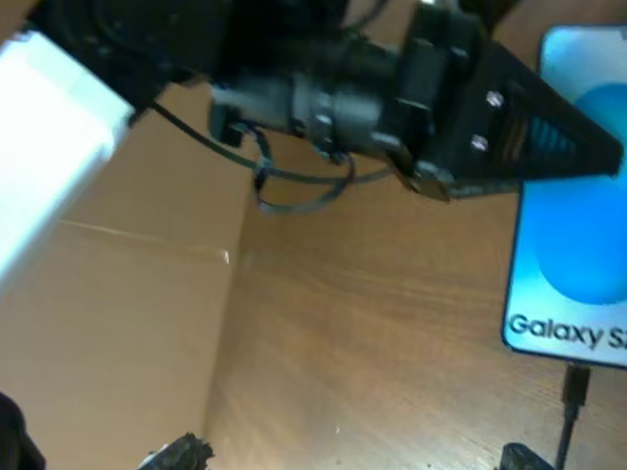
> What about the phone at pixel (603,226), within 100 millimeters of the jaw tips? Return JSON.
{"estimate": false}
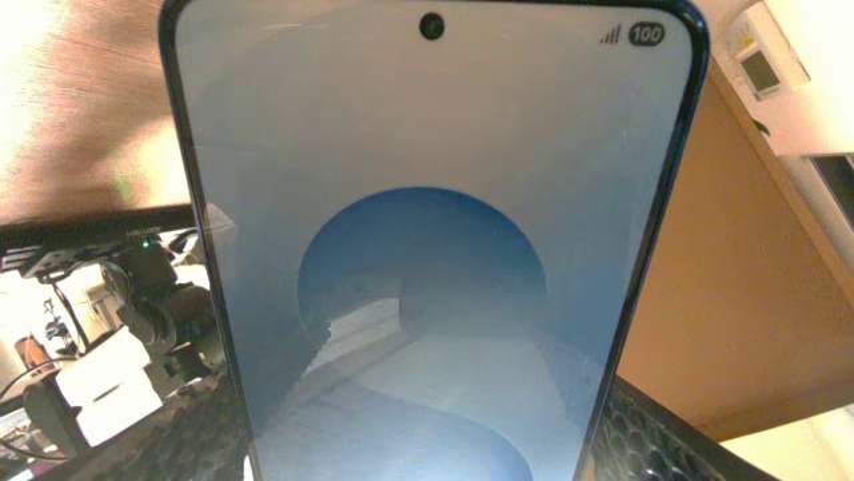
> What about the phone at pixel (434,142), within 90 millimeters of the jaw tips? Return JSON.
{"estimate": true}
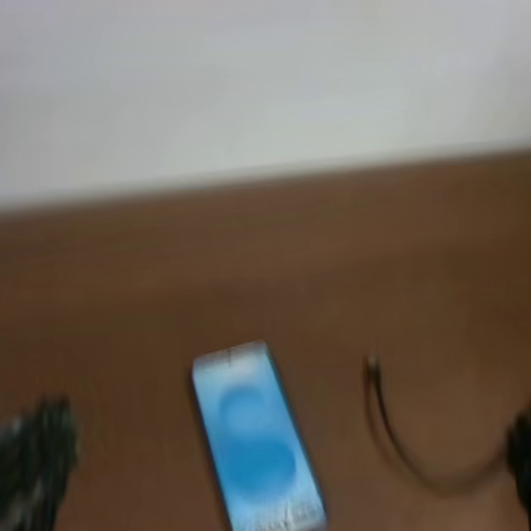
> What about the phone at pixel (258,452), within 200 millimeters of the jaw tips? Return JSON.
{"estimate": false}
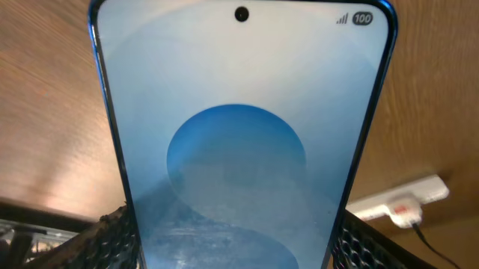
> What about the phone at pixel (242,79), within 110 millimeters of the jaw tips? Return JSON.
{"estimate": true}
